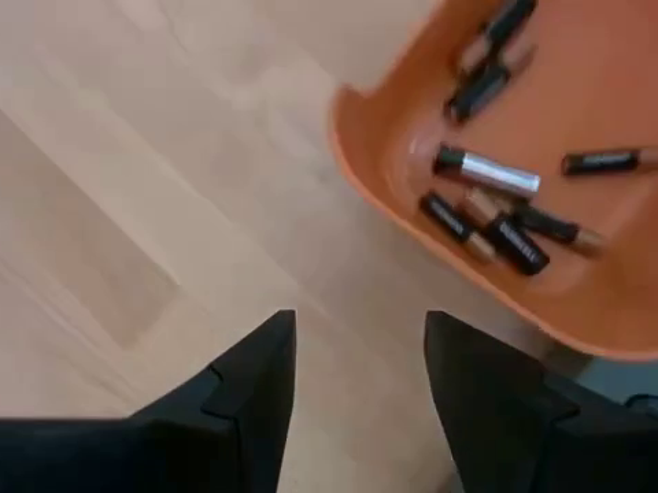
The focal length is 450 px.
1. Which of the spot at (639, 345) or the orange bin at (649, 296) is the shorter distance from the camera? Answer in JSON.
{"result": "spot at (639, 345)"}
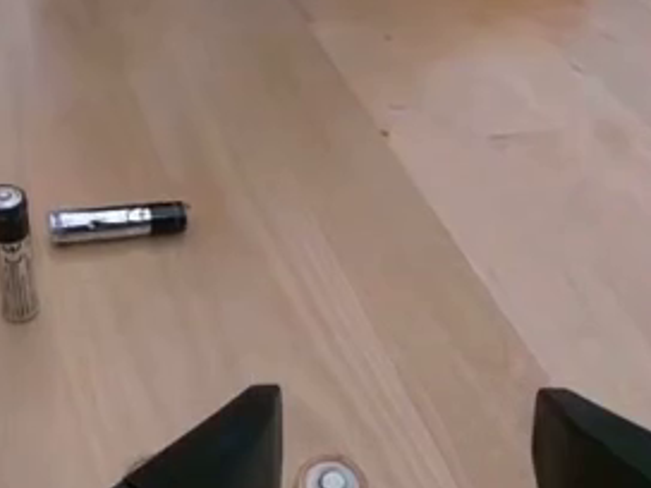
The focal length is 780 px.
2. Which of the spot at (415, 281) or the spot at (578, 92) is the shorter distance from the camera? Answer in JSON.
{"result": "spot at (415, 281)"}
